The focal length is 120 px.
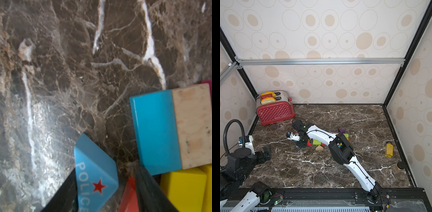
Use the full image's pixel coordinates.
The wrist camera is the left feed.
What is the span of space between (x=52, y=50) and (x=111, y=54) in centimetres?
4.9

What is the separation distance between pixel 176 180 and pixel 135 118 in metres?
0.057

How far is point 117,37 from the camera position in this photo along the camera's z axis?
0.098m

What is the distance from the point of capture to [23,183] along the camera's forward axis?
0.109 m

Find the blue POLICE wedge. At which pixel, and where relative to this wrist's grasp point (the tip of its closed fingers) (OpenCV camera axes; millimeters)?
(94,163), offset (-11, -15, -17)

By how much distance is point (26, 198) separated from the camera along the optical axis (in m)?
0.110

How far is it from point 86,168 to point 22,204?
0.085 m

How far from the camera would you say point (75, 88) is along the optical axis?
0.102 m

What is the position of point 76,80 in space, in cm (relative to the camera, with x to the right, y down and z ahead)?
(-2.5, -2.0, 10.1)

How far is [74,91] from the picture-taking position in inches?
4.01

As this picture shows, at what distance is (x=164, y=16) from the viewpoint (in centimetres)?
9.7

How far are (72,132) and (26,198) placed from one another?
0.071m

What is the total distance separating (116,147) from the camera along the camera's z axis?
106 mm

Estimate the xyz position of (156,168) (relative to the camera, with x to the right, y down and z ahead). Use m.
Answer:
(0.040, 0.046, 0.092)

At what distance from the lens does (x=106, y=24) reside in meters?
0.097
